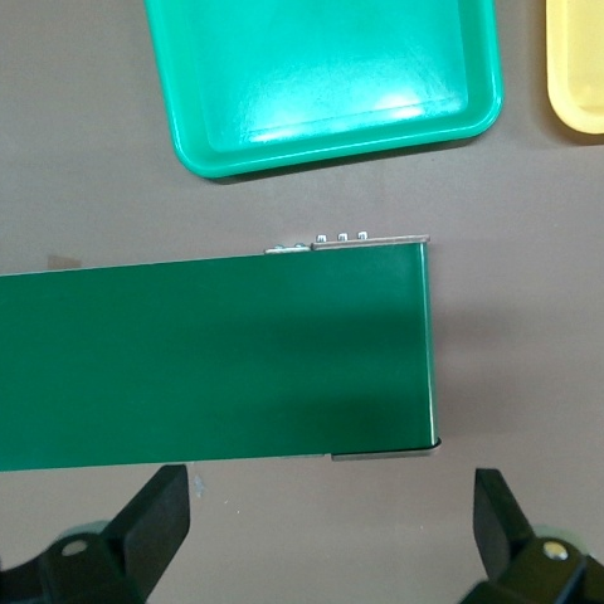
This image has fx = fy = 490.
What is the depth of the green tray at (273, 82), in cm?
36.7
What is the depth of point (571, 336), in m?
0.411
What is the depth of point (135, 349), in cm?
34.9
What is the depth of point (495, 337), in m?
0.413
